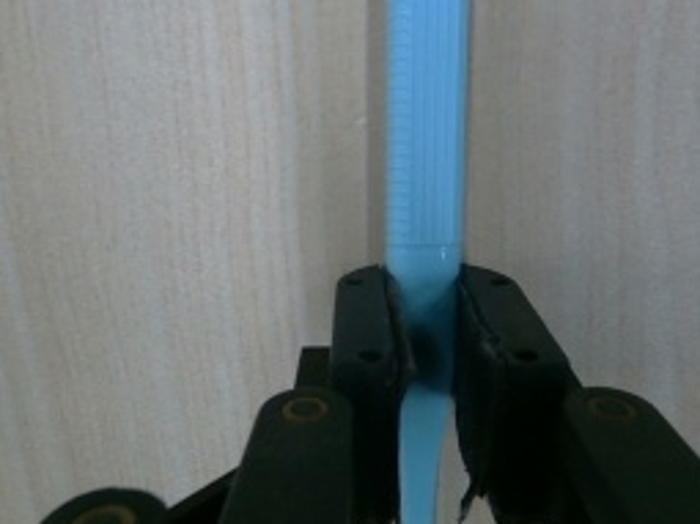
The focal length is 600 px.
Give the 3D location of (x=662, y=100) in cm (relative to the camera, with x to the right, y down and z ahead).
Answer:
(5.4, -2.8, 10.0)

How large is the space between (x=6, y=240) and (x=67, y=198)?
14 millimetres

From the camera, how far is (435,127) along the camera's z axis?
0.282 feet

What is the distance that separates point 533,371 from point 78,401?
0.290 feet

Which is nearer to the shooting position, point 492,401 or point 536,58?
point 492,401

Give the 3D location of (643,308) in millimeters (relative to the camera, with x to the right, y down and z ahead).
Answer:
(55, 9, 108)

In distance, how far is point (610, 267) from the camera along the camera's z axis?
10.7cm

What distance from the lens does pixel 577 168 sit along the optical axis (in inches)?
4.06

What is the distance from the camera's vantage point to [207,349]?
4.43 inches

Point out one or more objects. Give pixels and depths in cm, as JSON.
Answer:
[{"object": "light blue toothbrush", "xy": [426, 119], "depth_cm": 8.6}]

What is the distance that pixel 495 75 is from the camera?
0.100m

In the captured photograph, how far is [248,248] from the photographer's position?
10.8 centimetres

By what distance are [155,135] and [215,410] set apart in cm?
5.2

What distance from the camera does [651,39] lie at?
0.098 metres

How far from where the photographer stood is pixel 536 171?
103mm

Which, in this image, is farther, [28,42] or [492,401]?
[28,42]

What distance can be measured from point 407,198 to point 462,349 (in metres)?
0.024
